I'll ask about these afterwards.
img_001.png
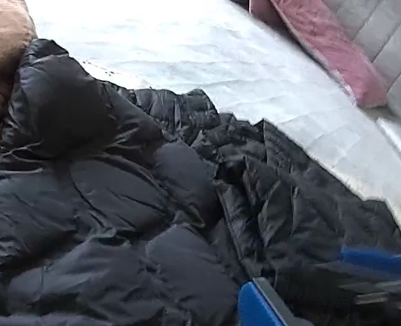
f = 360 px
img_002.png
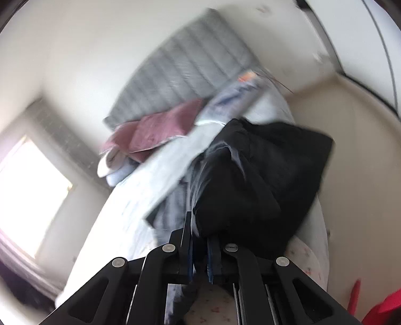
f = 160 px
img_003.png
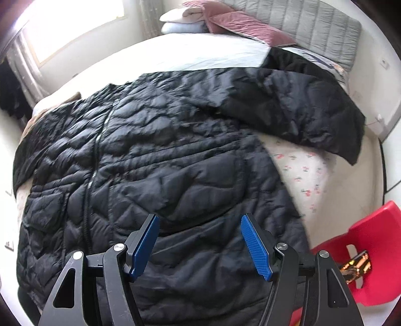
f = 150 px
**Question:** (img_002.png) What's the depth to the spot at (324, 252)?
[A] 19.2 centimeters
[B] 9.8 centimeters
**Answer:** A

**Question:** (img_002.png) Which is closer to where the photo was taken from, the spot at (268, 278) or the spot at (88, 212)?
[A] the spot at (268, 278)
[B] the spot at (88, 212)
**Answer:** A

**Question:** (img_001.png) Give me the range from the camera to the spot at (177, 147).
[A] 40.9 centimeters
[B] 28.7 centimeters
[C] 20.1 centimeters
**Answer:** B

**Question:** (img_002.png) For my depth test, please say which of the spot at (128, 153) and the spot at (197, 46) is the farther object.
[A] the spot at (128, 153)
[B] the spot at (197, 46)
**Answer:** A

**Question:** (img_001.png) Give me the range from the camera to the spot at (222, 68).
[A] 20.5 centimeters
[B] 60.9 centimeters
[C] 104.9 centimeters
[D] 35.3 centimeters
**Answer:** B

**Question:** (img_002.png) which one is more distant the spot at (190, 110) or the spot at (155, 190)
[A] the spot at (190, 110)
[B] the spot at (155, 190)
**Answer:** A

